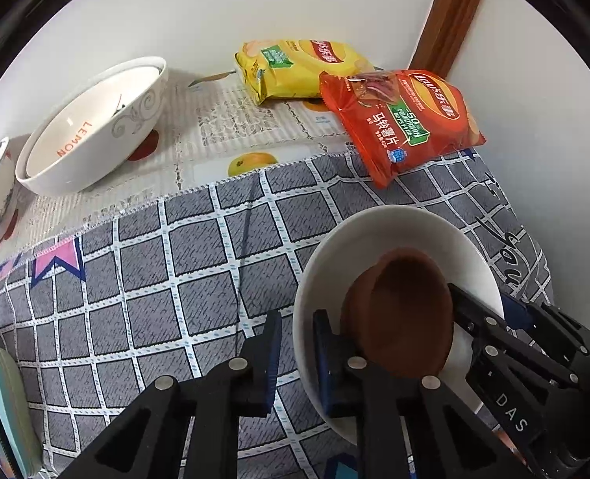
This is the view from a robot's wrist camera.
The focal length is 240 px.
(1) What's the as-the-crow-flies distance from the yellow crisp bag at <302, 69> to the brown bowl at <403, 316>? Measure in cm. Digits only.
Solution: 24.3
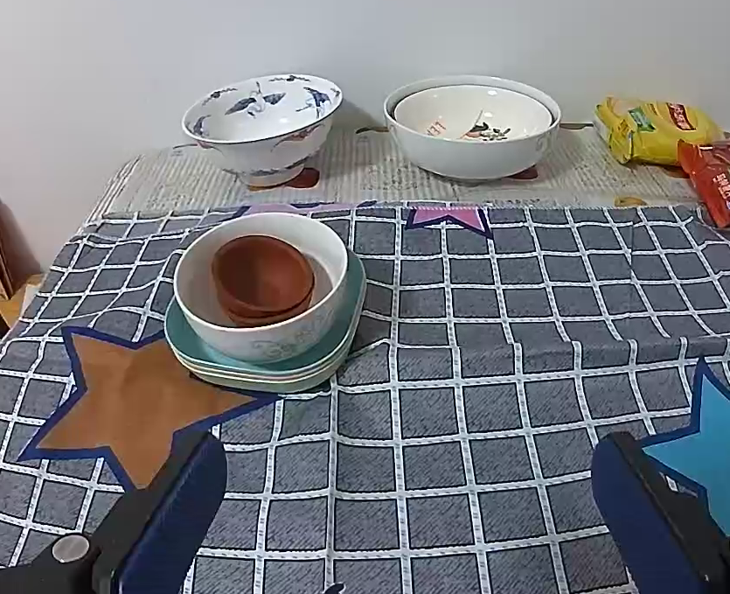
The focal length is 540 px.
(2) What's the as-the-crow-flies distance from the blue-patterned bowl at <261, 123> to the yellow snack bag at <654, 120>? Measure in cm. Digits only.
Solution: 48.3
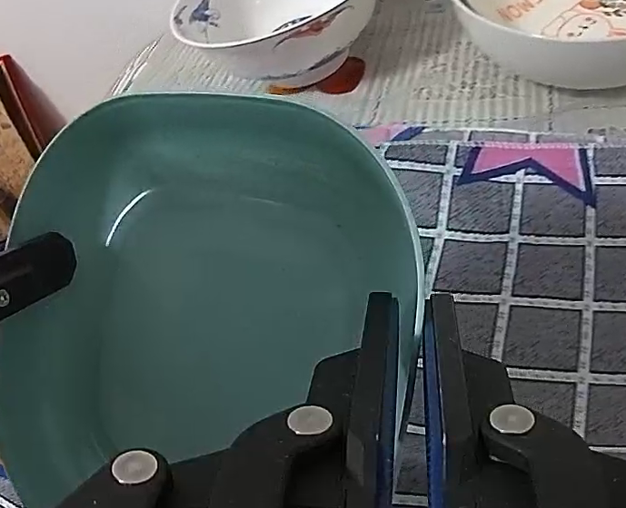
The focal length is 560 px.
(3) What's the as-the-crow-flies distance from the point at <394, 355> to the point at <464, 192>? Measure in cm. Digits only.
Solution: 22.9
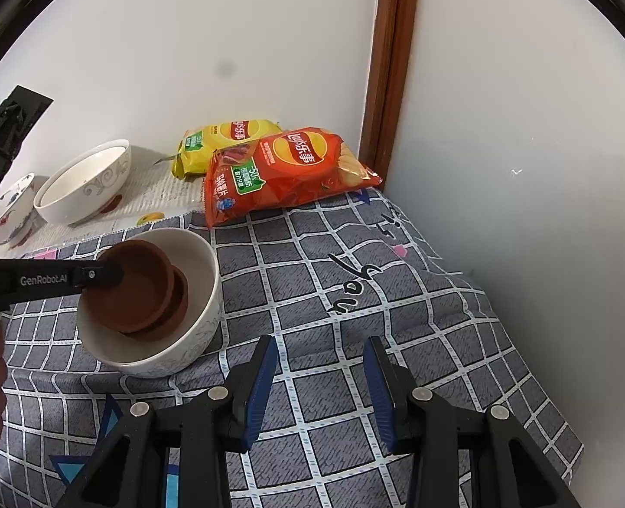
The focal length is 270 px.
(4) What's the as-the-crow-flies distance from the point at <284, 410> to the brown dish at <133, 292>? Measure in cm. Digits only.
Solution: 14.0
